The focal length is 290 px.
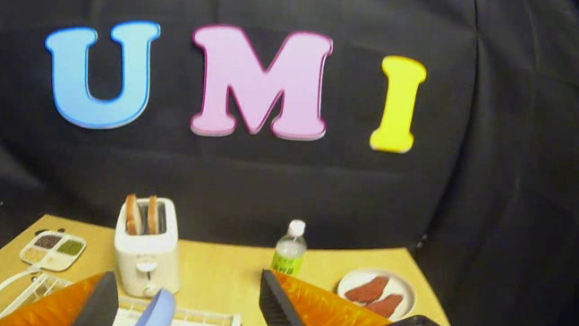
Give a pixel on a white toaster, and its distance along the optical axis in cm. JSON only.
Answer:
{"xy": [147, 253], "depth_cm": 44.5}

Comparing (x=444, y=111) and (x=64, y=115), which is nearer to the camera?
(x=64, y=115)

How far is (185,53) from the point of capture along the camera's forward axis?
614 mm

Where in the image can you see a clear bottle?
(290, 251)

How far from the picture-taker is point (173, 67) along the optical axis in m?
0.619

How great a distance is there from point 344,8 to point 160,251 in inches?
30.36

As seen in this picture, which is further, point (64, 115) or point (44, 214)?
point (44, 214)

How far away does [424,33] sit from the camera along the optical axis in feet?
2.427

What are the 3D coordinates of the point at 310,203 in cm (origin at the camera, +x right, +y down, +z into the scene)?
(6.3, 13.2, 84.0)

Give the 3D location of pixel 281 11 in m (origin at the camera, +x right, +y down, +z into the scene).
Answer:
(0.008, -0.419, 0.632)

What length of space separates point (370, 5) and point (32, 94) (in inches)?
37.97

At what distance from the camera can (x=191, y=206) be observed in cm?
76.4

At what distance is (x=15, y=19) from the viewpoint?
1.417 ft

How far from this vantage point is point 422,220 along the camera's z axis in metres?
0.993

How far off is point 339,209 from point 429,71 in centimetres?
55.0

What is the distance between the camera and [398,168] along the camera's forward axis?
0.872 metres

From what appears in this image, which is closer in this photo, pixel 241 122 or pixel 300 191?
pixel 241 122

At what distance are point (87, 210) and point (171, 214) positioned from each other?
369mm

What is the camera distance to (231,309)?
52.2 centimetres
